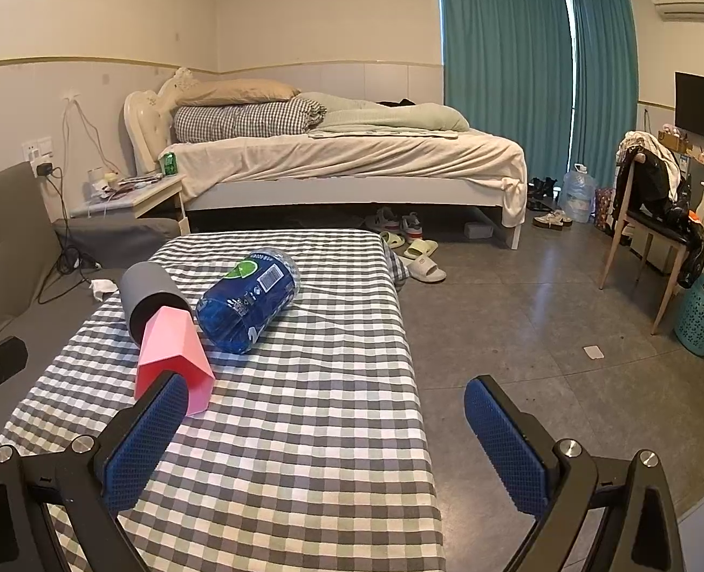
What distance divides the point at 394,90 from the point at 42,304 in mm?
3016

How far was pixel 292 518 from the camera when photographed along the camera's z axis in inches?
6.70

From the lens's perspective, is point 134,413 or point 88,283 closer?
point 134,413

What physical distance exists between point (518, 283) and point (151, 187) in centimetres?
173.1

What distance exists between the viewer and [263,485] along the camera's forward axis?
190mm

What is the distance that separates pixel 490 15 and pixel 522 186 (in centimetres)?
223.7

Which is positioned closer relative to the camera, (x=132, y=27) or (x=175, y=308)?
(x=175, y=308)

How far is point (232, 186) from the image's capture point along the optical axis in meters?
1.565

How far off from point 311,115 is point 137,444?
77.39 inches

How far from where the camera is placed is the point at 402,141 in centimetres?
150.5

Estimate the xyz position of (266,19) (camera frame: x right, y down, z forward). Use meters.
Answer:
(-0.727, -2.436, 2.239)

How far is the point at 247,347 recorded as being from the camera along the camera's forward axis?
296 millimetres

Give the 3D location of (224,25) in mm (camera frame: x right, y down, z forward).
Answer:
(-1140, -2428, 2219)

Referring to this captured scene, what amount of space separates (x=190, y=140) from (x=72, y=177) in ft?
2.460

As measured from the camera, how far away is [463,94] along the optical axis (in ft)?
8.742

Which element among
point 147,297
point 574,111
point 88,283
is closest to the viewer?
point 147,297

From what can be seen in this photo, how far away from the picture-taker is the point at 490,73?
8.321 feet

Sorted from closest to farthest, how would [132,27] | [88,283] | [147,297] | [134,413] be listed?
[134,413] → [147,297] → [88,283] → [132,27]

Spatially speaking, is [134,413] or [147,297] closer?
[134,413]

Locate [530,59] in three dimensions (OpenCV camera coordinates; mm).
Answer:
(1855, -2249, 2417)

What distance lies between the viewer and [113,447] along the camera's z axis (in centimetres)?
5.9

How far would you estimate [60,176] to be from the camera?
87.8 centimetres

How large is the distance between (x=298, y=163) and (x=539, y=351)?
52.93 inches
